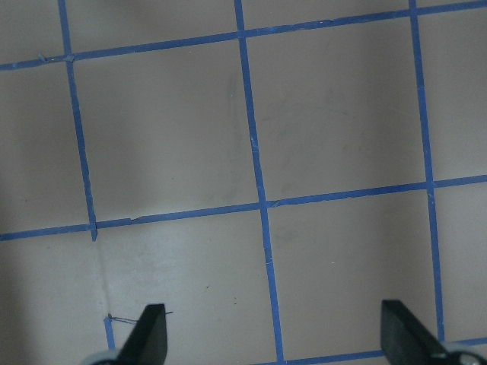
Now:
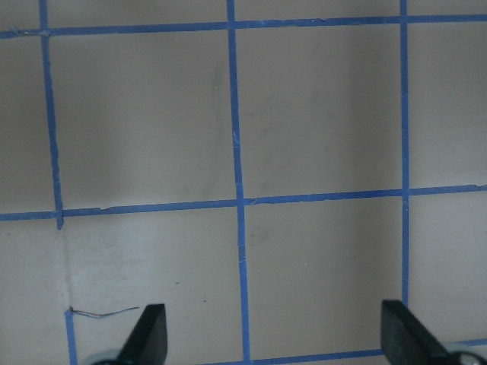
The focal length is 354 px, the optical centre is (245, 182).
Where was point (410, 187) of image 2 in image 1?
[434, 179]
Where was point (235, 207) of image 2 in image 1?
[258, 210]
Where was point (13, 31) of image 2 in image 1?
[41, 59]
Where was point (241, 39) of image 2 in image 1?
[252, 47]
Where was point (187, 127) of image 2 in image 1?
[207, 136]
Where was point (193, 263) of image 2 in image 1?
[221, 267]
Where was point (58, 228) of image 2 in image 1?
[93, 240]
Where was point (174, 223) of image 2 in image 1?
[200, 229]
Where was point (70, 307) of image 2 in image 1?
[108, 314]
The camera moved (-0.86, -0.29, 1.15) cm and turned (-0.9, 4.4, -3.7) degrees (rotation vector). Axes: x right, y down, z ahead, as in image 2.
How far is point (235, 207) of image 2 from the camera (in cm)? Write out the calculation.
Same point in image 1: (258, 210)
Lens distortion: small
Corrected for the turn = (258, 210) rotated by (0.9, -4.4, 3.7) degrees = (229, 204)
Disparity in x = 229 − 235 = -6 px, too small to triangulate
Estimated depth ≈ 49.6 cm
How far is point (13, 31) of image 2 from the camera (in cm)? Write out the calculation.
Same point in image 1: (41, 59)
Lens distortion: small
Corrected for the turn = (41, 59) rotated by (0.9, -4.4, 3.7) degrees = (11, 32)
Disparity in x = 11 − 13 = -2 px, too small to triangulate
Estimated depth ≈ 45.5 cm
